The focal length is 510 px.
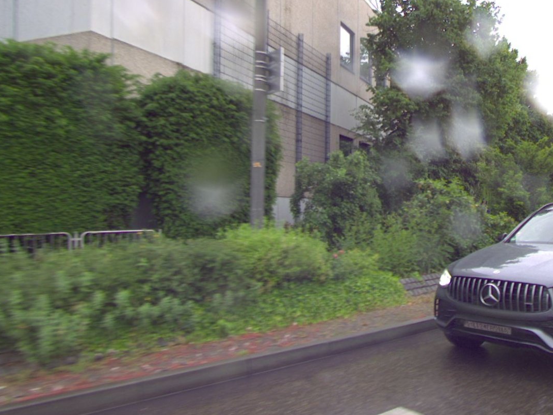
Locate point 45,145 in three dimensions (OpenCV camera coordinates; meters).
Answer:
(-3.70, -0.96, 8.92)

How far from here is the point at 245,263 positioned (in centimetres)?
629

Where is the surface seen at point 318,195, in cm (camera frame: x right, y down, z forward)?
(121, -33, 1448)

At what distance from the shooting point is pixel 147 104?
9796 mm

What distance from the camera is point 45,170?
8.91 meters

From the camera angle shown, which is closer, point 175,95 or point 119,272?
point 119,272

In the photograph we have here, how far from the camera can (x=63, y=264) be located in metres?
5.28

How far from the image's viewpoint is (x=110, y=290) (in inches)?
207

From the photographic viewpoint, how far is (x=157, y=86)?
1004cm

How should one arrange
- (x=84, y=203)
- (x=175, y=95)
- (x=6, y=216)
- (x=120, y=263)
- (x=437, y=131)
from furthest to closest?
1. (x=437, y=131)
2. (x=175, y=95)
3. (x=84, y=203)
4. (x=6, y=216)
5. (x=120, y=263)

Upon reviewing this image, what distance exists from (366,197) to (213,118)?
5.82 meters

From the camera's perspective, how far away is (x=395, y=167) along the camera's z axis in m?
16.6

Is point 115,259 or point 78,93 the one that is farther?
point 78,93

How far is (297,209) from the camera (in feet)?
51.2

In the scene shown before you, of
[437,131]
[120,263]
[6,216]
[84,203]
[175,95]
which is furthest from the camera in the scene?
[437,131]

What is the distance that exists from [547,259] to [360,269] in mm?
3247

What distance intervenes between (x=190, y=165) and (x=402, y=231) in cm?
428

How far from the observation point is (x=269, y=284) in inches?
253

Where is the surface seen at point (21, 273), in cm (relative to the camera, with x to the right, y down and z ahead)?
(-239, 60, 525)

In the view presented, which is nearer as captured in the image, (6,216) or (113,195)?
(6,216)

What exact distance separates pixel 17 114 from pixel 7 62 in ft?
2.57

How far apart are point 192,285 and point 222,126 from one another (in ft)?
17.7

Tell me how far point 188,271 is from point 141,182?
188 inches
